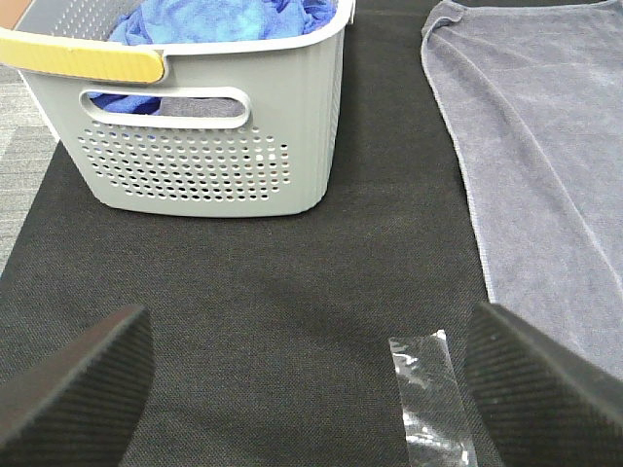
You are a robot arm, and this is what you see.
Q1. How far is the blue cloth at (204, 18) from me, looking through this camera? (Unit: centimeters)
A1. Approx. 50.7 centimeters.

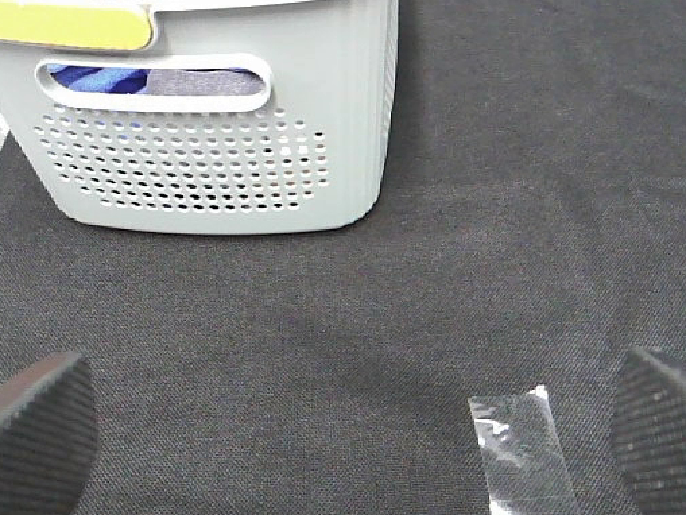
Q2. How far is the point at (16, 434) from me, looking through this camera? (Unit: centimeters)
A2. Approx. 9.6 centimeters.

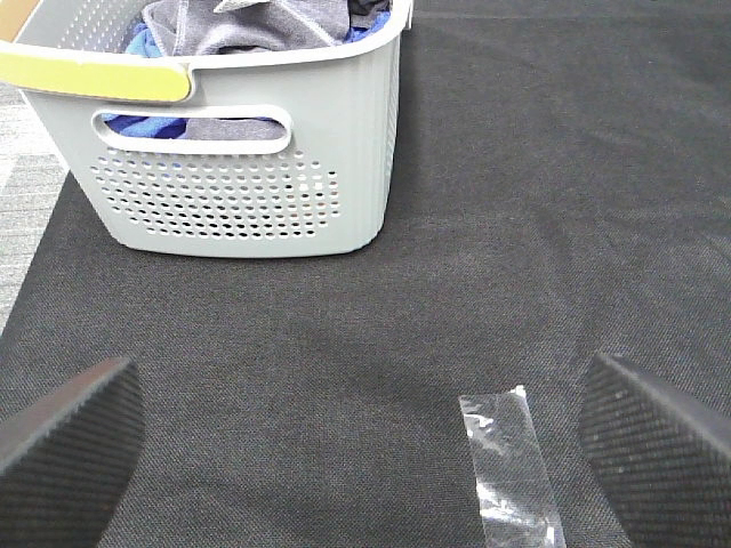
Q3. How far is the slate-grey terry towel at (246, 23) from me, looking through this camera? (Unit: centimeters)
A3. Approx. 45.4 centimeters.

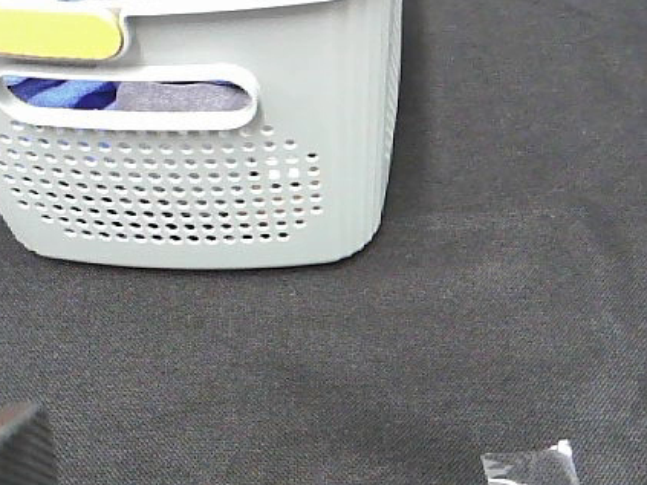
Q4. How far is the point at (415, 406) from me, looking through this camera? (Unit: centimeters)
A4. Approx. 39.3 centimeters.

